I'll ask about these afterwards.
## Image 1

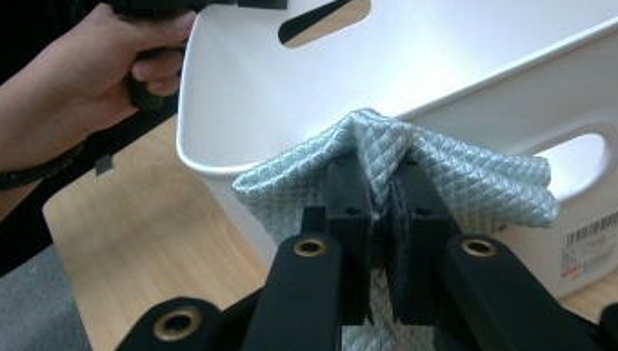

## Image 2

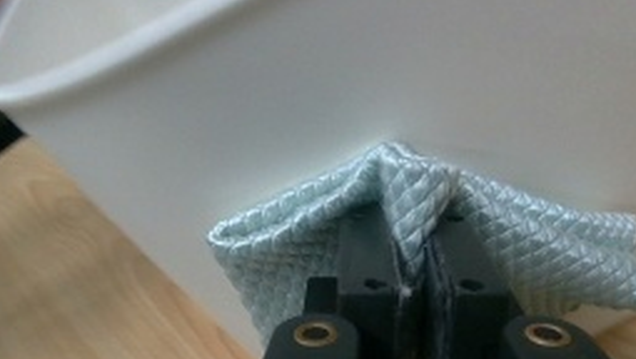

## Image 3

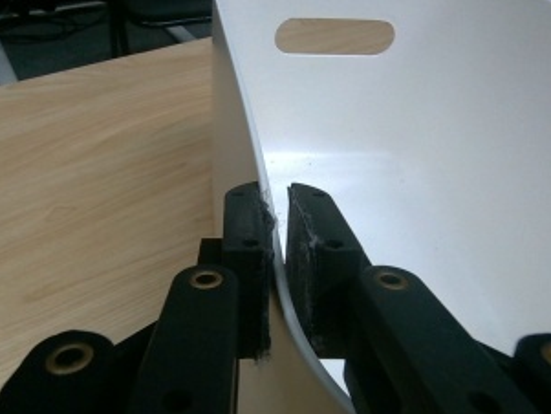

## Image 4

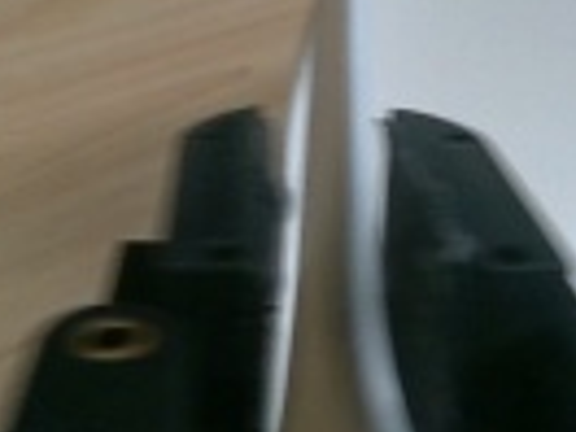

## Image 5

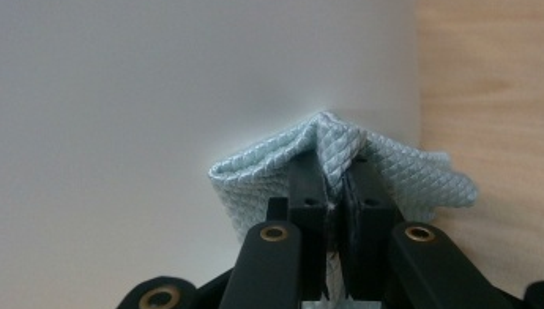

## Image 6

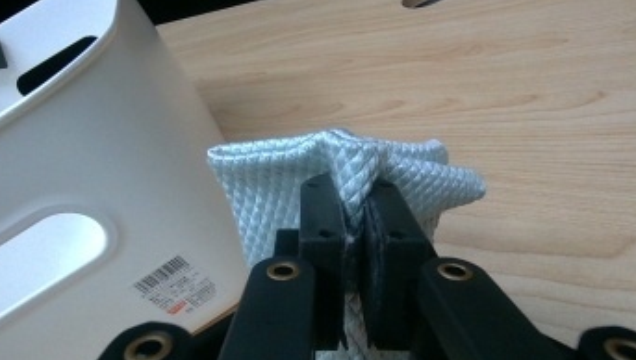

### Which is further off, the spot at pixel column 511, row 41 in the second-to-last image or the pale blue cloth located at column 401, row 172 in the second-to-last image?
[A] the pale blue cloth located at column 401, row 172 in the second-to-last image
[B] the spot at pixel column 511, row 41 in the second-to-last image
[B] the spot at pixel column 511, row 41 in the second-to-last image

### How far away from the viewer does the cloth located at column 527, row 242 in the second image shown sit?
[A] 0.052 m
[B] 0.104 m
[B] 0.104 m

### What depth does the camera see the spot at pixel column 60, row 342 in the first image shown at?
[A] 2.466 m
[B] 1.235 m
[B] 1.235 m

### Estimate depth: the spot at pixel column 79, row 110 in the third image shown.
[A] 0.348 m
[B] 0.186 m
[A] 0.348 m

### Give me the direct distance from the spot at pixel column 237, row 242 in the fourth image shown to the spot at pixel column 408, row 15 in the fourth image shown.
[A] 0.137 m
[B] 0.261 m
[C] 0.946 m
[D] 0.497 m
[A] 0.137 m

